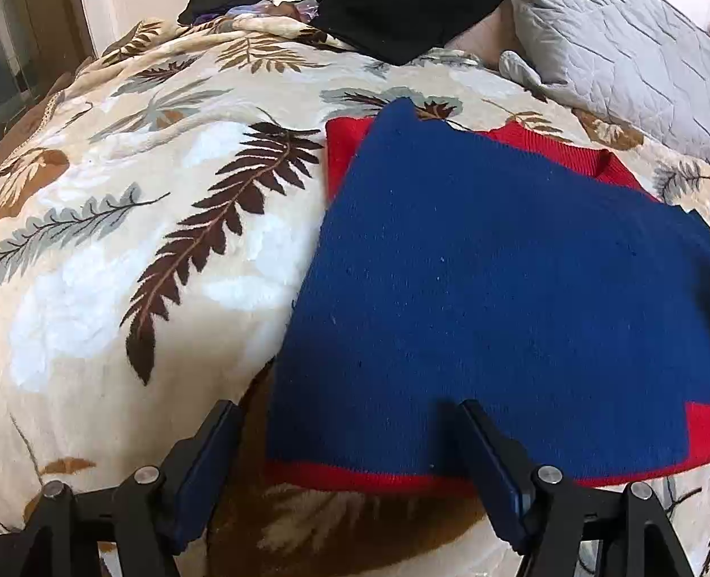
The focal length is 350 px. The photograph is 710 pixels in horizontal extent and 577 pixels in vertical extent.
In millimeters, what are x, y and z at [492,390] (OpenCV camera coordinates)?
(54, 39, 124)

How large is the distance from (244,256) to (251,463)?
0.350ft

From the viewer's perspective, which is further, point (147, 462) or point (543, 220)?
point (543, 220)

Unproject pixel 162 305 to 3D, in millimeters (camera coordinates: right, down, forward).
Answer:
(-94, 7, 153)

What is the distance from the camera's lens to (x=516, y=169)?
207 millimetres

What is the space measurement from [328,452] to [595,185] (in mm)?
276

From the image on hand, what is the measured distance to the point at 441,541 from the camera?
0.345ft

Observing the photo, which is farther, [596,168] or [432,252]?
[596,168]

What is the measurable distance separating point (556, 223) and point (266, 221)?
0.169 m

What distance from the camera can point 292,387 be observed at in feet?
0.388

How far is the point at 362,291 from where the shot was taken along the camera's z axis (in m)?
0.142

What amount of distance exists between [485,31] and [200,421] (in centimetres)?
65.6

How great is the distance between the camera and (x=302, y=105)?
294mm

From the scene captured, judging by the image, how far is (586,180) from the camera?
230mm

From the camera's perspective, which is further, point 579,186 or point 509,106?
point 509,106

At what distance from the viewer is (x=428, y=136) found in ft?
0.698

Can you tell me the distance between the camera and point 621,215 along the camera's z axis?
0.631 ft
